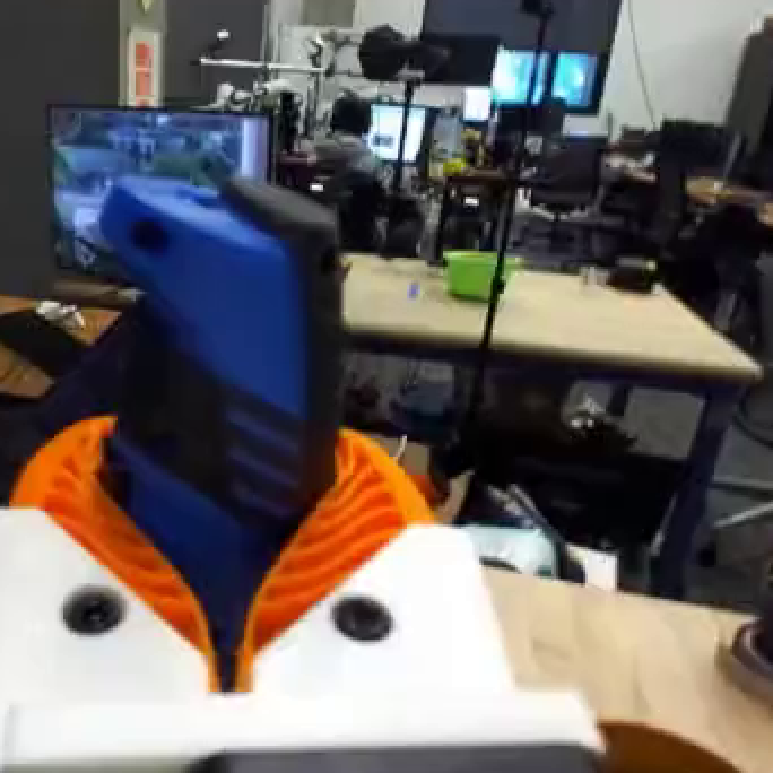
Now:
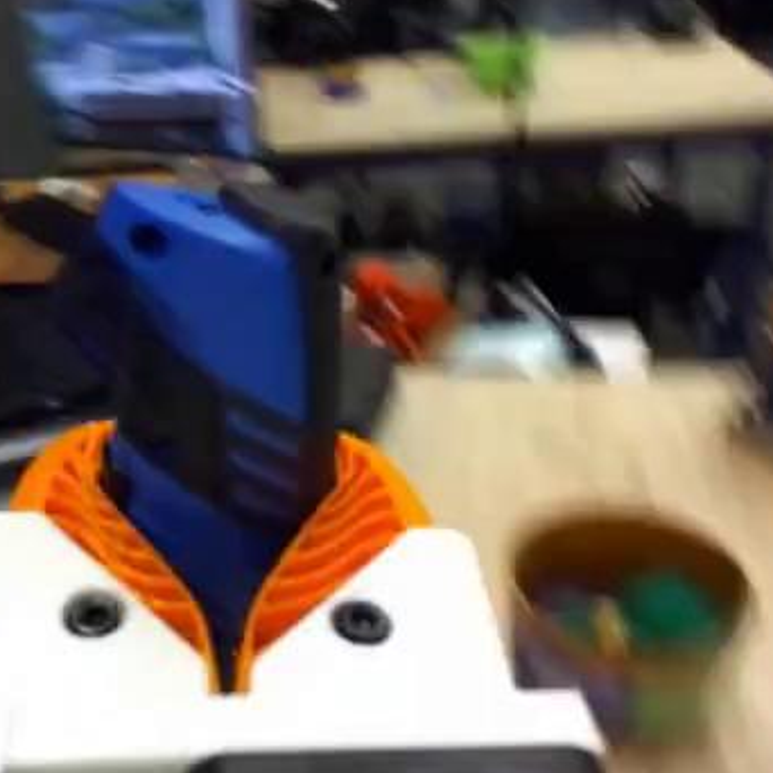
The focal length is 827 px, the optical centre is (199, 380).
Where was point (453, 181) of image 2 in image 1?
[417, 378]
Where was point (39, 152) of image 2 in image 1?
[26, 277]
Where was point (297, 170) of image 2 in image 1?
hidden
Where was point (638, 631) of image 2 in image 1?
out of view
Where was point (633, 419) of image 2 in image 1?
[627, 630]
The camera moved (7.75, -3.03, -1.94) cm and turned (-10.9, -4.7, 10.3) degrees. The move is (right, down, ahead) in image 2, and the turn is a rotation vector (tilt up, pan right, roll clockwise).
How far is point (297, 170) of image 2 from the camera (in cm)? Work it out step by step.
Same point in image 1: hidden, so can't triangulate
Estimated depth ≈ 209.1 cm
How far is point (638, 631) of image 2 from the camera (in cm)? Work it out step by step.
Same point in image 1: out of view, so can't triangulate
Estimated depth ≈ 52.7 cm
